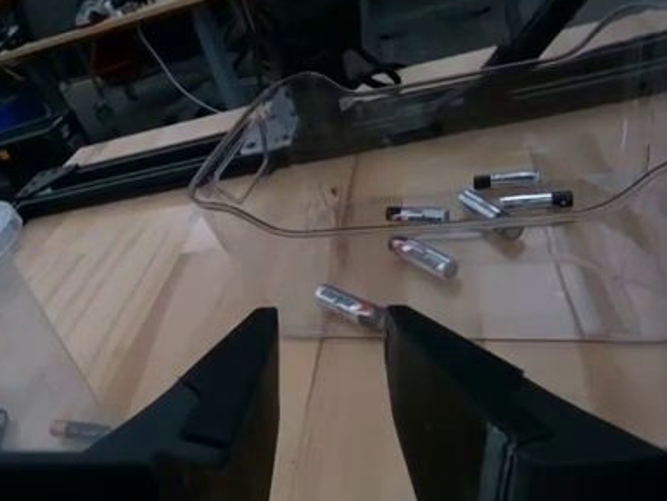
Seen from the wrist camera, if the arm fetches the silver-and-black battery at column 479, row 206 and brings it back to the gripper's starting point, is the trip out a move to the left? no
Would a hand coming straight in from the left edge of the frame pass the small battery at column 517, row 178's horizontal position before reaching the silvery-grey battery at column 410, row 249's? no
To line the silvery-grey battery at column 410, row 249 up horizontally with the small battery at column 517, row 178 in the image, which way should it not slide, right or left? left
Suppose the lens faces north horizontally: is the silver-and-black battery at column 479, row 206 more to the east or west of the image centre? east
